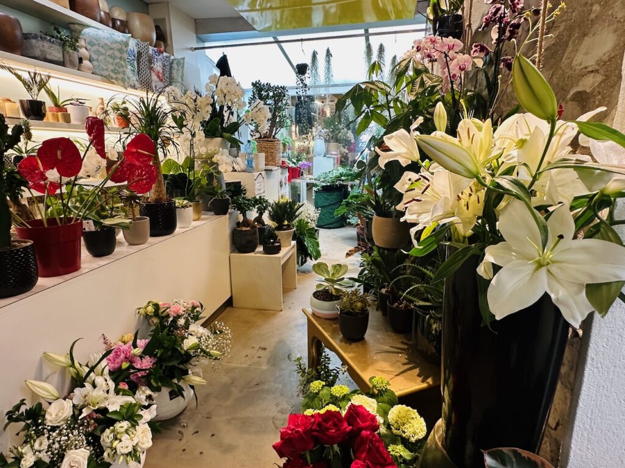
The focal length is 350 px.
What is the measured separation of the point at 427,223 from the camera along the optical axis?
55 cm

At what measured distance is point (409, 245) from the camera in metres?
1.44

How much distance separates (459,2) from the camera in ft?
4.11

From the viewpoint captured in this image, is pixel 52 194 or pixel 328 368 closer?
pixel 52 194

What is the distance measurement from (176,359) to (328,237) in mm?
3946

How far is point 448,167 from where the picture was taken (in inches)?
17.4

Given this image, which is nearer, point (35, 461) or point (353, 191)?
point (35, 461)

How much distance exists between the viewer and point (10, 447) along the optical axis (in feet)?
3.67

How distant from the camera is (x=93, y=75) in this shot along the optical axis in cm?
282

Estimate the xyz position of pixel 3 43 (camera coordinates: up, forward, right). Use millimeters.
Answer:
(1176, 2148, -1906)

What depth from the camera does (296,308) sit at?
2969 mm

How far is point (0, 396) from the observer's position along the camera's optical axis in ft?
3.58

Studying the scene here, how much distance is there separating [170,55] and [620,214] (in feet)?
14.4

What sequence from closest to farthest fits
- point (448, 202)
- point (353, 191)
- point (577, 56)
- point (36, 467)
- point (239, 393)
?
point (448, 202) < point (577, 56) < point (36, 467) < point (239, 393) < point (353, 191)

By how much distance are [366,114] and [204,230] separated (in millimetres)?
1456

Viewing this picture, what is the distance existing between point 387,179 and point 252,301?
6.44 feet

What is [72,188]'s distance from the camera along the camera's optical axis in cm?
134

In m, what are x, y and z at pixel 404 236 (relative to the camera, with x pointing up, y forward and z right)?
(-0.01, 1.36, 0.36)

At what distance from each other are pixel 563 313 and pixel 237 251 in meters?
2.66

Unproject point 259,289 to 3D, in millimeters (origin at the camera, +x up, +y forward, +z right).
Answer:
(-459, 2896, -439)

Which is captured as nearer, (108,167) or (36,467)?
(36,467)

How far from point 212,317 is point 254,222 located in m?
0.84

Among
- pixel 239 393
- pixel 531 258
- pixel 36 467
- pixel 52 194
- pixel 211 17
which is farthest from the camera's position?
pixel 211 17
